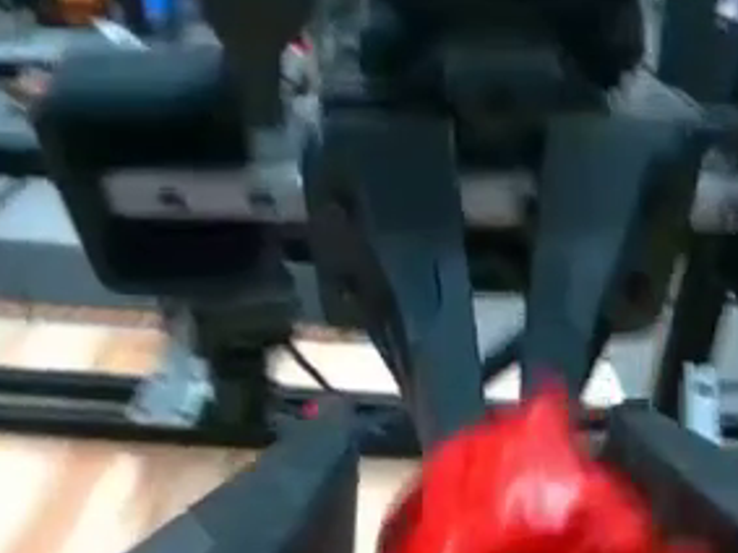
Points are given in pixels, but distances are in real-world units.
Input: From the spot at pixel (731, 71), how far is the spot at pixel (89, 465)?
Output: 56.2 centimeters.
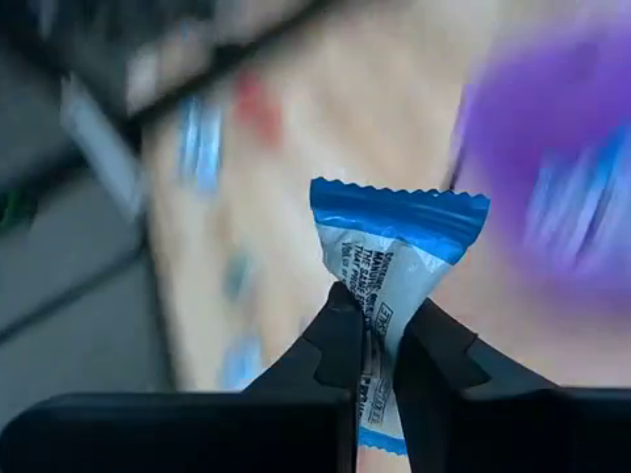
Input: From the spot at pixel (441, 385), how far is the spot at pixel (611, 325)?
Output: 27.8 centimeters.
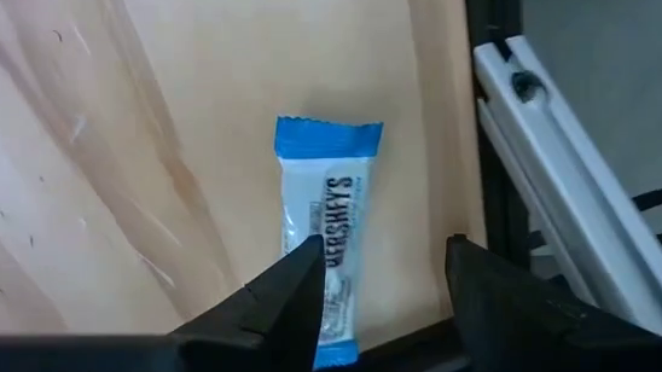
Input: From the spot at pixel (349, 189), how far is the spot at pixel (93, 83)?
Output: 7.9 centimeters.
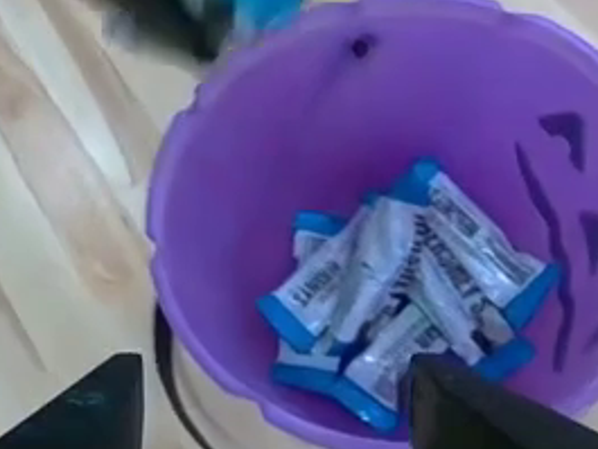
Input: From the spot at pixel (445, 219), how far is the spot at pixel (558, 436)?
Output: 28.9 centimeters.
